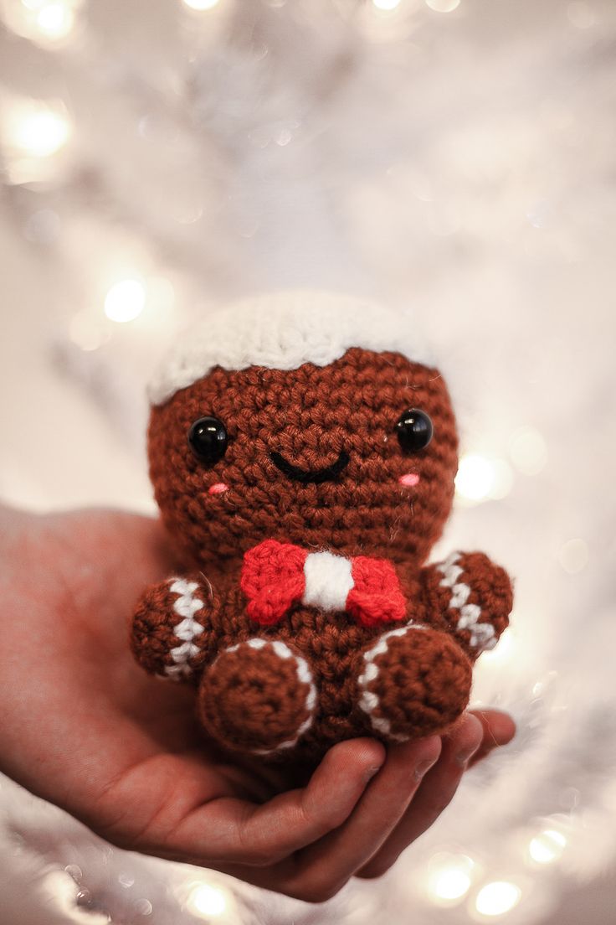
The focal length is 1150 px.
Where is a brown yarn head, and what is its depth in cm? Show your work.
Pixel: (306, 442)
Edge pixels: (151, 470), (456, 451)
Size in the image = sqrt((456 - 151)**2 + (470 - 451)**2) = 306 px
Real size ~ 7.6 cm
Depth = focal length * real size / size in the image = 1150 * 7.6 / 306 = 28.6 cm
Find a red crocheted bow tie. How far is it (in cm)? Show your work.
Pixel: (320, 584)
Edge pixels: (242, 575), (402, 595)
Size in the image = sqrt((402 - 242)**2 + (595 - 575)**2) = 161 px
Real size ~ 3.9 cm
Depth = focal length * real size / size in the image = 1150 * 3.9 / 161 = 27.9 cm
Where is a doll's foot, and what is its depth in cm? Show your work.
Pixel: (258, 696)
Edge pixels: (199, 716), (312, 679)
Size in the image = sqrt((312 - 199)**2 + (716 - 679)**2) = 119 px
Real size ~ 2.7 cm
Depth = focal length * real size / size in the image = 1150 * 2.7 / 119 = 26.1 cm
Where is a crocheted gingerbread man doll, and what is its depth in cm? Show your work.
Pixel: (312, 530)
Edge pixels: (279, 297), (341, 737)
Size in the image = sqrt((341 - 279)**2 + (737 - 297)**2) = 444 px
Real size ~ 10.9 cm
Depth = focal length * real size / size in the image = 1150 * 10.9 / 444 = 28.2 cm
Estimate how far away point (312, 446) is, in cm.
28.0
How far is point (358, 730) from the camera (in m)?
0.273
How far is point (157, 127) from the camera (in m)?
0.434
